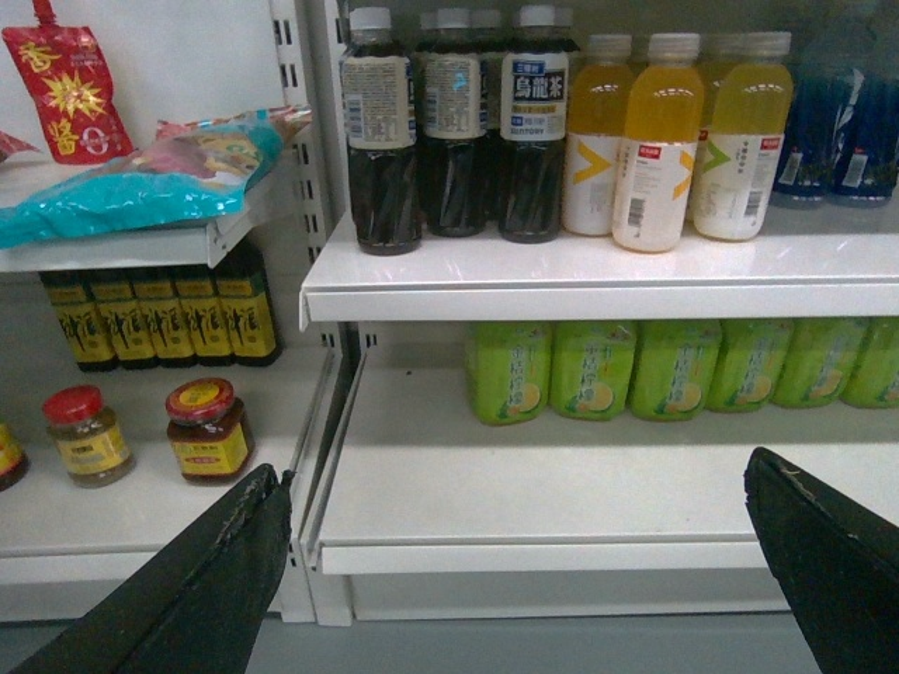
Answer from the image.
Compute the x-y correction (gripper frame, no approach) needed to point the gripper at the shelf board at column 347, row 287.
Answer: 10.5 centimeters left and 14.0 centimeters down.
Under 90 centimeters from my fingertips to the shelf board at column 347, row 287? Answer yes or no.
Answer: Yes.
